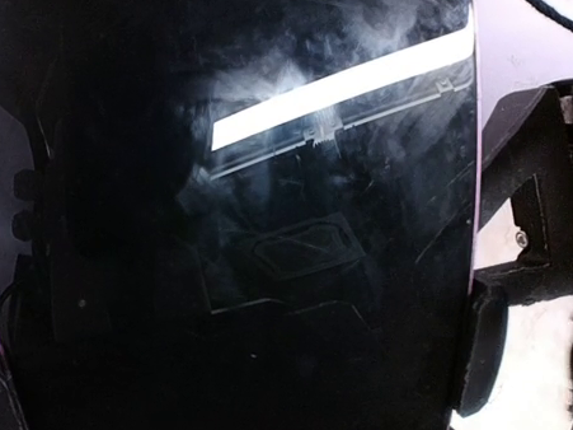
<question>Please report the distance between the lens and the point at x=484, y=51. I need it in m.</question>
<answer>Approx. 0.508 m.</answer>
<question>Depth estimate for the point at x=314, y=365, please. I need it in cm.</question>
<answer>Approx. 6.1 cm.</answer>
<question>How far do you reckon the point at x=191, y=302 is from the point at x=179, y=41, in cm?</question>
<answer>Approx. 3.2 cm.</answer>
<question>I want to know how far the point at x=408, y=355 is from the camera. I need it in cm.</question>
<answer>Approx. 6.5 cm.</answer>
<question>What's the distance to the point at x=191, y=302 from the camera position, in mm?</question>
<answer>Approx. 55 mm.</answer>
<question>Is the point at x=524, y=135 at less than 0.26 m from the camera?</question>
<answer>Yes.</answer>
